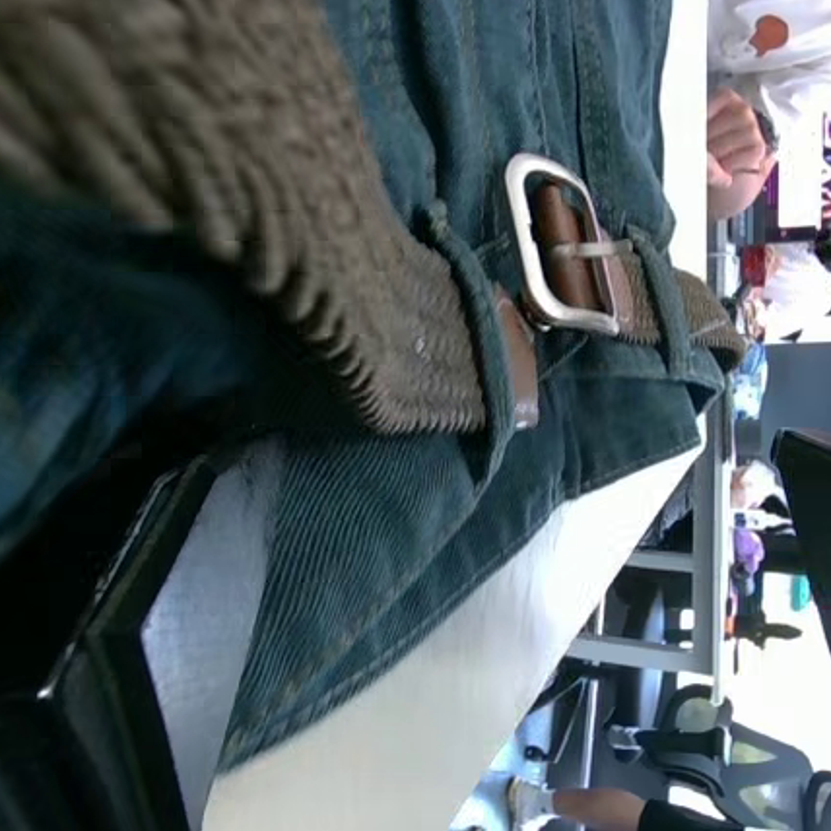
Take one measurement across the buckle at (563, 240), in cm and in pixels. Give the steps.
Physical size ≈ 3.8 cm
Endpoints: (551, 160), (577, 329)
Apparent size = √((577 − 551)² + (329 − 160)²) = 171 px
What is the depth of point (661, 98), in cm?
36.6
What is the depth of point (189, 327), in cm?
6.6
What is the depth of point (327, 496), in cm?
10.0
